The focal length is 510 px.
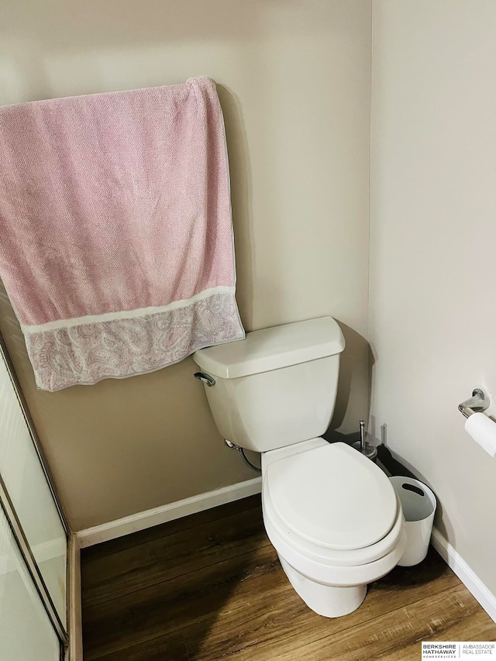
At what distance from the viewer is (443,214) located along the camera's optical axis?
1380mm

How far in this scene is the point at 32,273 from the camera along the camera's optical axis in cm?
141

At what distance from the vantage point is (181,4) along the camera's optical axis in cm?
136

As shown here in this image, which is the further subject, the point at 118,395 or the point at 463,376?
the point at 118,395

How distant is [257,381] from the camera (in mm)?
1620

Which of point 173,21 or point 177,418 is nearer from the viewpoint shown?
point 173,21

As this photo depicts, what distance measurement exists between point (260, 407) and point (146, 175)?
0.80 meters

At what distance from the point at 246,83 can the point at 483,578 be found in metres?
1.63

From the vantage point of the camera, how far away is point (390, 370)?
1821mm

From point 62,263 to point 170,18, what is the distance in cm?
73

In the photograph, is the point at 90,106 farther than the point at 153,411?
No

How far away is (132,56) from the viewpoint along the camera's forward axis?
53.9 inches

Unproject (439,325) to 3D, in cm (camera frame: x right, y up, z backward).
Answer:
(56, 1, -149)

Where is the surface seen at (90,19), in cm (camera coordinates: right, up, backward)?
(-41, 80, -131)

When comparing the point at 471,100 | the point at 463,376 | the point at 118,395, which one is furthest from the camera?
the point at 118,395

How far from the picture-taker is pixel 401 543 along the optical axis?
1390 mm

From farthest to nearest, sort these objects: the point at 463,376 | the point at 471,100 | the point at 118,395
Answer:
the point at 118,395 → the point at 463,376 → the point at 471,100

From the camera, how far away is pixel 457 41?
3.98ft

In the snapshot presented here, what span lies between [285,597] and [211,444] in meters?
0.57

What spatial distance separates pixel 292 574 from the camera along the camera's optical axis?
5.36 feet

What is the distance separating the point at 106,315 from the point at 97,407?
1.17ft

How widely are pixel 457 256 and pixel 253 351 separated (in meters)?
0.67

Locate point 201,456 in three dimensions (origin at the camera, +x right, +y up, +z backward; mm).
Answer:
(-177, -473, -1911)
